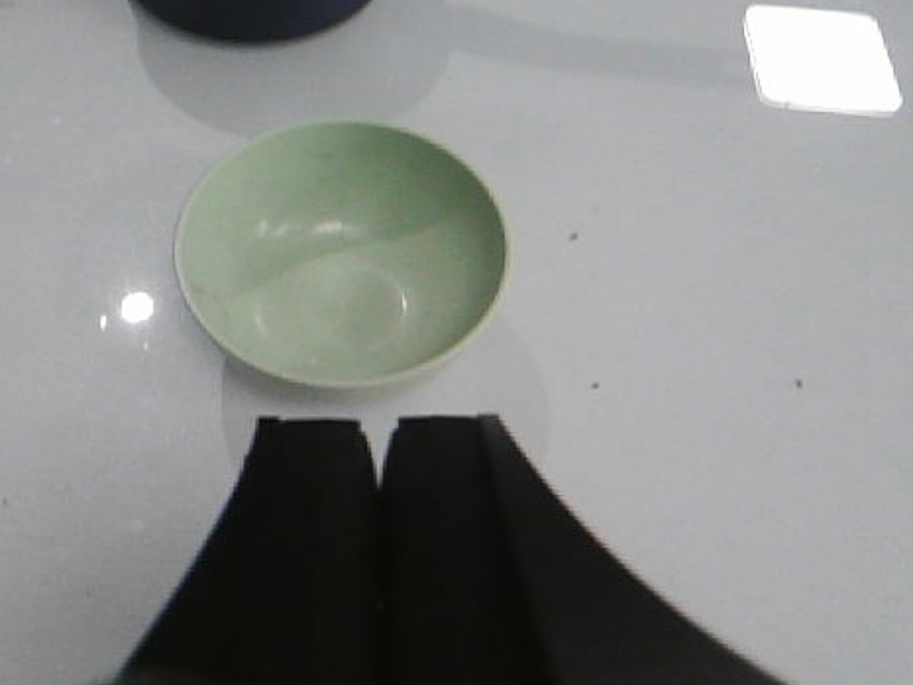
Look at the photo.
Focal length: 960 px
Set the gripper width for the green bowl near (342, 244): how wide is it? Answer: 5 inches
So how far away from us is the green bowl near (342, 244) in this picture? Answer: 18 inches
